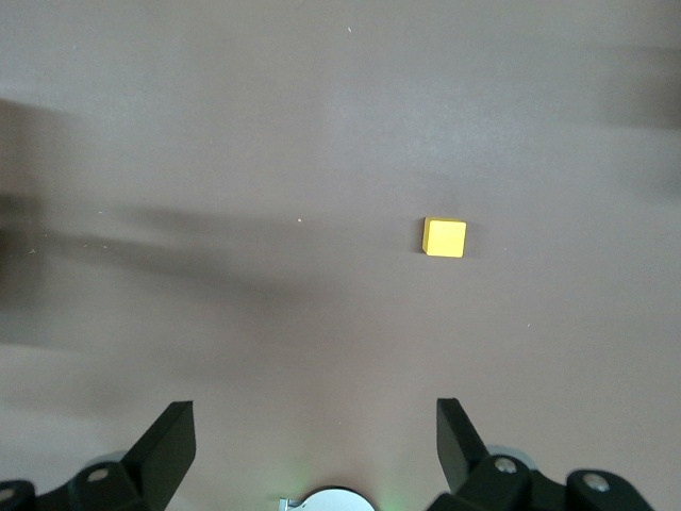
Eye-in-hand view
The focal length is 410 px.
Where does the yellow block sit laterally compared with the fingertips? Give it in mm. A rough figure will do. right 155 mm
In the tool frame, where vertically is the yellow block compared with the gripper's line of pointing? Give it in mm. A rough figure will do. up 40 mm
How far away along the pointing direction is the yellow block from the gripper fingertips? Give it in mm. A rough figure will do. 414 mm
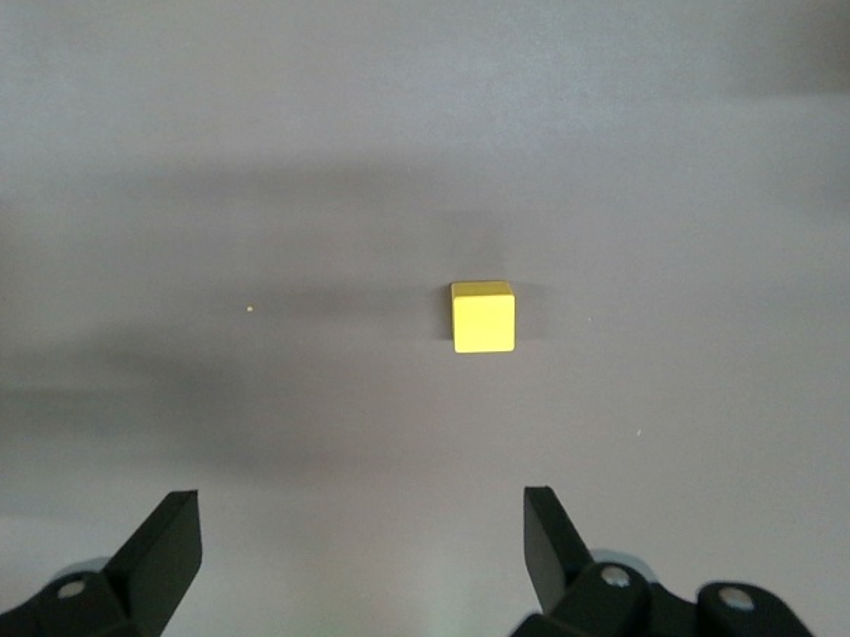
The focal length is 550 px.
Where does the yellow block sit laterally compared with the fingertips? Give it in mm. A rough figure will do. right 83 mm
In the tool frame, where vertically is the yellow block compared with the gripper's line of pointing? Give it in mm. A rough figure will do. up 8 mm
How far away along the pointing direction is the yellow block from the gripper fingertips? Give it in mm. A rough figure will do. 295 mm
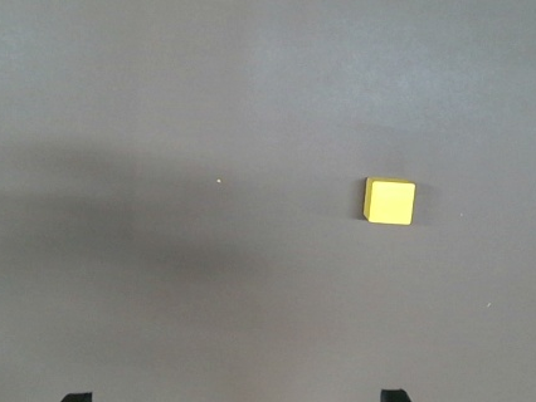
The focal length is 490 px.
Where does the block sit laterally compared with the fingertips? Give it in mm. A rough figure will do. right 156 mm
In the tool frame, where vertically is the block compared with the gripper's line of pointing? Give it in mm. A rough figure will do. up 40 mm
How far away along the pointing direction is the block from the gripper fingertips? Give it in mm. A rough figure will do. 416 mm
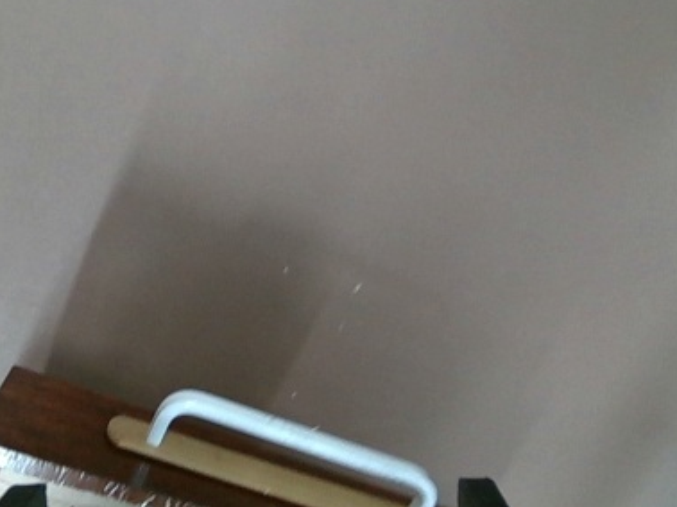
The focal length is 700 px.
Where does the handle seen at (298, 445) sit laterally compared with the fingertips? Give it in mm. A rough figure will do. right 11 mm
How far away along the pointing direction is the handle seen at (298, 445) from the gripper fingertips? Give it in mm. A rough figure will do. 196 mm
